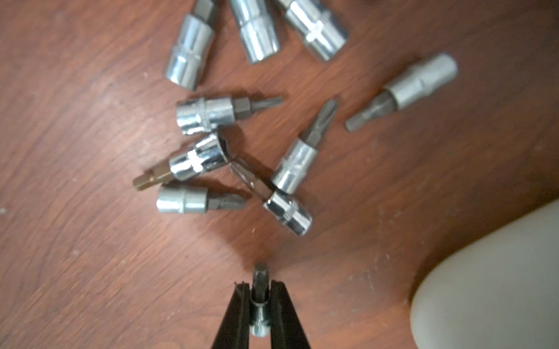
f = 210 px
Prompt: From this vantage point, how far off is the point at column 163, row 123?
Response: 7.4cm

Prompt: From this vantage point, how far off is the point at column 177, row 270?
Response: 10.1cm

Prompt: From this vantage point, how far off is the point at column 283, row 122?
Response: 8.0cm

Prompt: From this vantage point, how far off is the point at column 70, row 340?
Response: 11.3cm

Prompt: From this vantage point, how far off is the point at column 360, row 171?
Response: 9.1cm

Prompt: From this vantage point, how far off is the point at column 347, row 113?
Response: 8.2cm

